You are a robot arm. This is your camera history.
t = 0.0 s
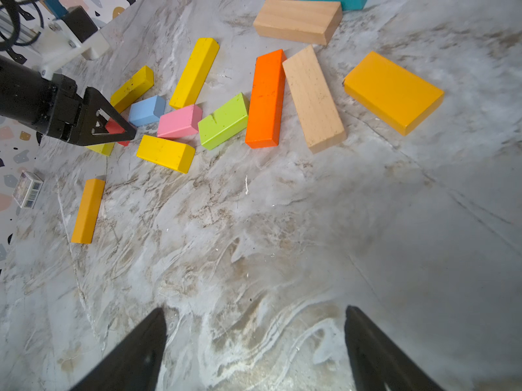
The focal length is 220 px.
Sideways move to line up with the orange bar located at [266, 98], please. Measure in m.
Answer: Right: 0.007 m
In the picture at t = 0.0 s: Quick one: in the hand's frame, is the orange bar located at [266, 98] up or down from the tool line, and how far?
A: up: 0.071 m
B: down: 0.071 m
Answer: A: up: 0.071 m
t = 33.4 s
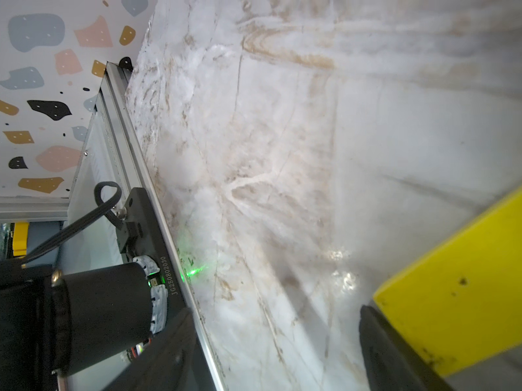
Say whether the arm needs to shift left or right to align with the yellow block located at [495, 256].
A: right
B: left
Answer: A: right
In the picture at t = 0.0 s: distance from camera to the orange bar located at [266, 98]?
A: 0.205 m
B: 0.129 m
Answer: A: 0.205 m
